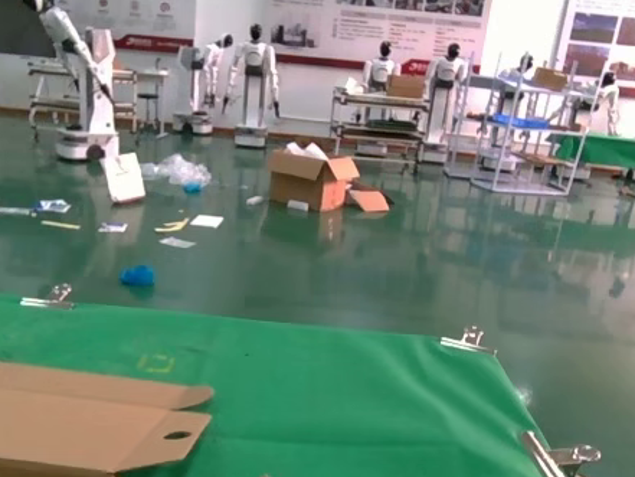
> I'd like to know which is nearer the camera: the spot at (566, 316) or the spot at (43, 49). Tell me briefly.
The spot at (566, 316) is in front.
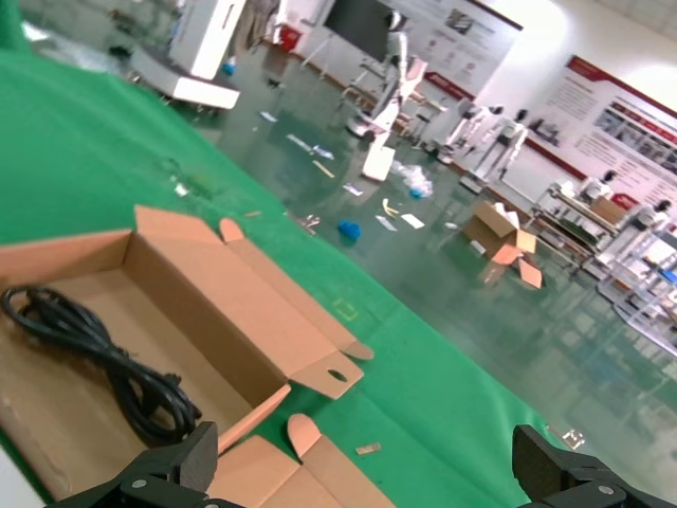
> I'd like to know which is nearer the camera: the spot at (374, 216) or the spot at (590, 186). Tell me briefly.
The spot at (374, 216) is in front.
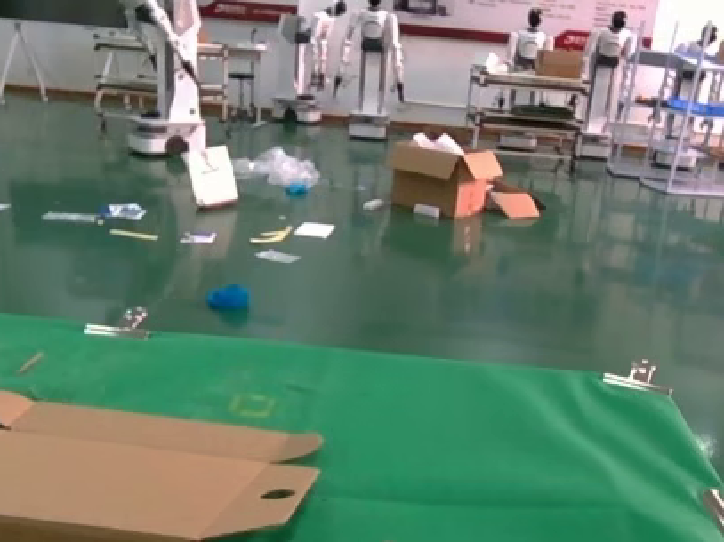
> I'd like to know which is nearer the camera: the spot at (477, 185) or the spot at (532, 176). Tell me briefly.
The spot at (477, 185) is in front.
